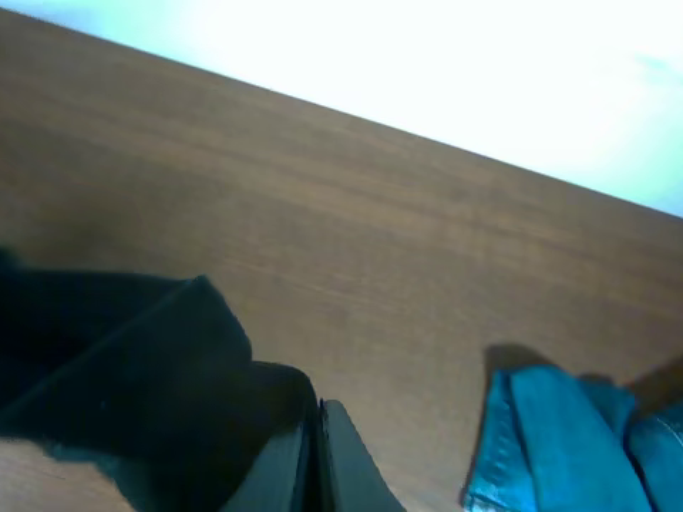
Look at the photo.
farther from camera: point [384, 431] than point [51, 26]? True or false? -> false
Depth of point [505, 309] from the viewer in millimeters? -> around 536 mm
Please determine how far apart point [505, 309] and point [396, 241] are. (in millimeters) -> around 145 mm
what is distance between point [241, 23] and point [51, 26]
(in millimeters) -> around 276 mm
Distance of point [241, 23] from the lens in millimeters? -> around 512 mm
